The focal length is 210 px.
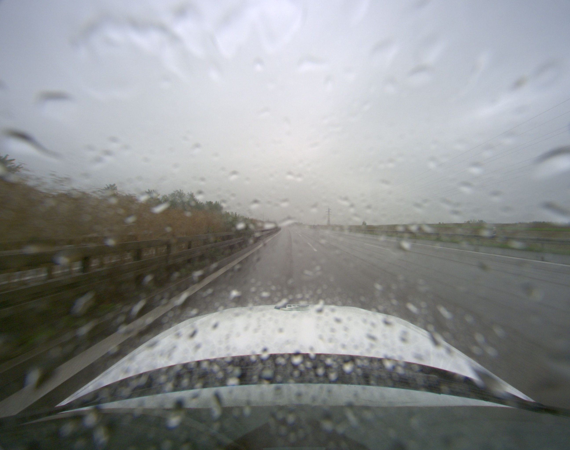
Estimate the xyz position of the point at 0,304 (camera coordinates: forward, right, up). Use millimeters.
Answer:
(2505, -3382, -941)

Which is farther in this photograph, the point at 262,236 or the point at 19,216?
the point at 262,236

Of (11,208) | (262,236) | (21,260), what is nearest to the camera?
(21,260)

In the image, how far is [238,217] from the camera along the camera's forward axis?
13.6 meters

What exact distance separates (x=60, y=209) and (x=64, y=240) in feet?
1.79

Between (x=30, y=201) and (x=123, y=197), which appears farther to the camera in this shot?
(x=123, y=197)

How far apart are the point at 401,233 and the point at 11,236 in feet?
98.7

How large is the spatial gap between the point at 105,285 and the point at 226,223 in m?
9.47

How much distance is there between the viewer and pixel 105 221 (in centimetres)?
515

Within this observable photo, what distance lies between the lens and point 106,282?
3.76m

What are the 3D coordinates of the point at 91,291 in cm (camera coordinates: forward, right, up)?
(350, -325, -109)

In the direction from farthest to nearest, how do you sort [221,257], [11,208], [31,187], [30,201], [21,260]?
1. [221,257]
2. [31,187]
3. [30,201]
4. [11,208]
5. [21,260]

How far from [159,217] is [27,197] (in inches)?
117

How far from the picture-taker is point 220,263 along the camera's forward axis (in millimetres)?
8469

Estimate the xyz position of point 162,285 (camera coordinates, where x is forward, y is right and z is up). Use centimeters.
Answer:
(510, -302, -146)

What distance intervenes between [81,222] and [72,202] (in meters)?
0.75

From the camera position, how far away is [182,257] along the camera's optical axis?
6.54 metres

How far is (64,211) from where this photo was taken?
418cm

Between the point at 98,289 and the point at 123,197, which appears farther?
the point at 123,197

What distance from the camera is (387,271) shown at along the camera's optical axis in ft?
22.3

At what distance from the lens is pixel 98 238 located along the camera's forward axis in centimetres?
458

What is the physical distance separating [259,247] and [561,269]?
13.7 meters

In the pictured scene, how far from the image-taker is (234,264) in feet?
28.5
